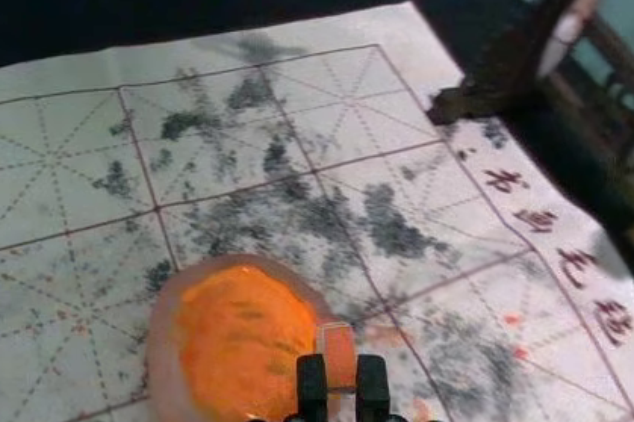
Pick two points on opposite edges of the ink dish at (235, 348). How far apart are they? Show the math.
Physical size ≈ 9.3 cm
Opposite edges: (148, 391), (325, 301)
Apparent size = √((325 − 148)² + (391 − 301)²) = 199 px
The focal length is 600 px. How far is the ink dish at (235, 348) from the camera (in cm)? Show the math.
Depth = focal length × physical size / apparent size = 600 × 9.3 / 199 = 28.0 cm
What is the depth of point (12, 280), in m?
0.299
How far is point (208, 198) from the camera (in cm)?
34.8
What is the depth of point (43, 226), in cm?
32.0
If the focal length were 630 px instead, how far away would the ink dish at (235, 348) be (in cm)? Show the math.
Depth = focal length × physical size / apparent size = 630 × 9.3 / 199 = 29.4 cm
